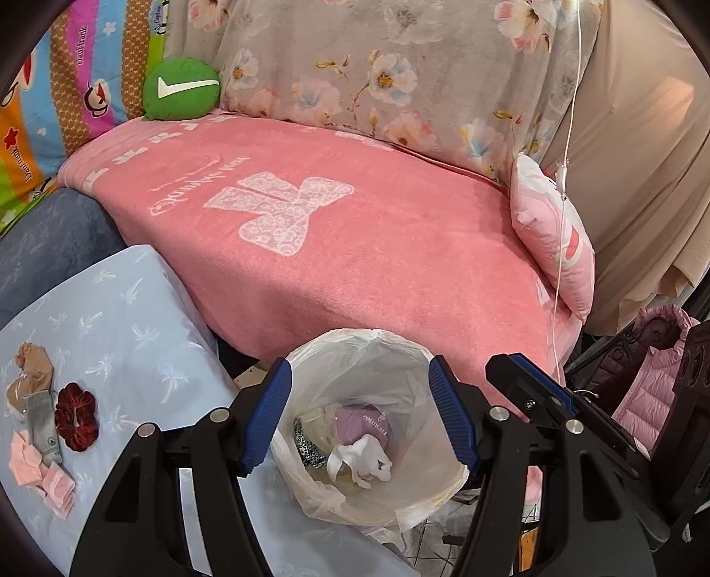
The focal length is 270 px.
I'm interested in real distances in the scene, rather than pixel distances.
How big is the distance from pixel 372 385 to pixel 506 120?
2.680 ft

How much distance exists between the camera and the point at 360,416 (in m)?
0.440

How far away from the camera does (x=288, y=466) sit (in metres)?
0.221

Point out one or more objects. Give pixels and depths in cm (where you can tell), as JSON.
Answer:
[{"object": "red scrunchie", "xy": [76, 417]}, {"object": "purple packet", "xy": [366, 426], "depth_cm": 43.0}, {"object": "pale blue tablecloth", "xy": [133, 337], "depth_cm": 27.0}, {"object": "white cloth", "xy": [362, 457], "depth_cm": 39.6}, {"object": "pink jacket", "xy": [652, 391]}, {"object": "pink sofa blanket", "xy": [355, 249], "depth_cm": 43.2}]

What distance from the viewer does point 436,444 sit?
1.095 feet

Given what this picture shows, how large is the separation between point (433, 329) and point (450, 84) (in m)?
0.714

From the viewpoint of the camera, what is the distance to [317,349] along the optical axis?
32.6 cm

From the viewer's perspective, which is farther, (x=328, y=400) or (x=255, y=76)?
(x=255, y=76)

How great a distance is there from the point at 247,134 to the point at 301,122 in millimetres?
248

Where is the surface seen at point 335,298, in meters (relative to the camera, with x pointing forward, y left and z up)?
(0.360, 0.034, -0.012)

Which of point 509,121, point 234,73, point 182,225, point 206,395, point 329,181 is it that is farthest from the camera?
point 234,73

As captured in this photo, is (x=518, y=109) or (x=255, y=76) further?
(x=255, y=76)

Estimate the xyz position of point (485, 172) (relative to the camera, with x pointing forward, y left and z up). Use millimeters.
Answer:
(772, -409, 387)

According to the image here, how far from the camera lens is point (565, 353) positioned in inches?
25.81

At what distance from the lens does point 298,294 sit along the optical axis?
36.3cm

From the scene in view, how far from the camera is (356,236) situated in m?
0.454

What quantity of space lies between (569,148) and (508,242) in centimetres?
42.7

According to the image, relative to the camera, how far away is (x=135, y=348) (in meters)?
0.263
